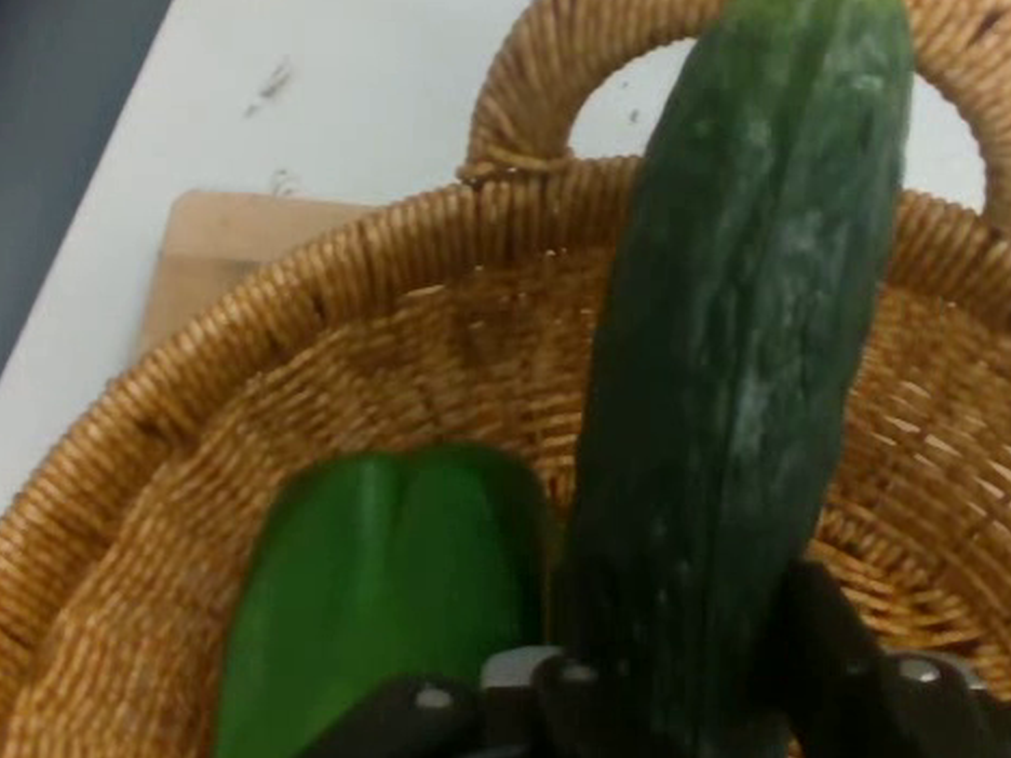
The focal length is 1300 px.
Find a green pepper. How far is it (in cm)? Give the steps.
Position in the image: (364, 618)
Edges: (224, 667), (543, 490)
Size in the image = √((543 - 224)² + (667 - 490)²) = 365 px
True size ≈ 6.8 cm
Depth = focal length × true size / size in the image = 1300 × 6.8 / 365 = 24.2 cm
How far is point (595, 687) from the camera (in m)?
0.13
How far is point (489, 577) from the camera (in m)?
0.23
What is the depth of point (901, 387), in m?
0.27
